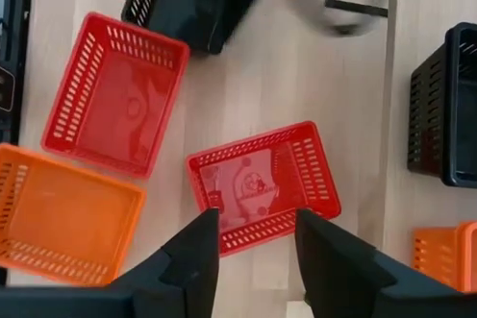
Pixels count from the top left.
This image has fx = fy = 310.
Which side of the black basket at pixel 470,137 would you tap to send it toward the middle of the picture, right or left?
right
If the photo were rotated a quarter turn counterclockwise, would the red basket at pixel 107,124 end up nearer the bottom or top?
bottom
